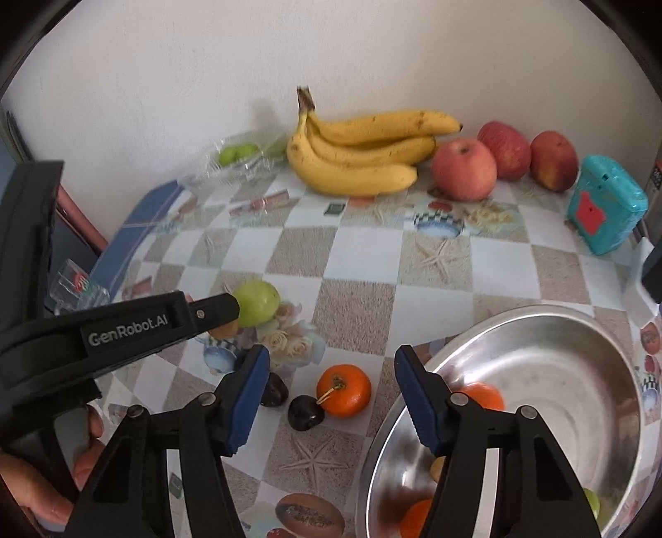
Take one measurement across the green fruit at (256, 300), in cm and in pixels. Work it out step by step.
Physical size ≈ 3.8 cm
Opposite edges: (253, 280), (261, 323)
Apparent size = sqrt((261 - 253)^2 + (323 - 280)^2) = 44 px
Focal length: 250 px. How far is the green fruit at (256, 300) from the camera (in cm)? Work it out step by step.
Depth = focal length * physical size / apparent size = 250 * 3.8 / 44 = 21.6 cm
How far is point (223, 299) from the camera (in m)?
0.15
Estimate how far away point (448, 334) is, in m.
0.18
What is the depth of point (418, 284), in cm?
20.4
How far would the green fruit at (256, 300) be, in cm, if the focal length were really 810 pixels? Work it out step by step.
Depth = focal length * physical size / apparent size = 810 * 3.8 / 44 = 70.0 cm
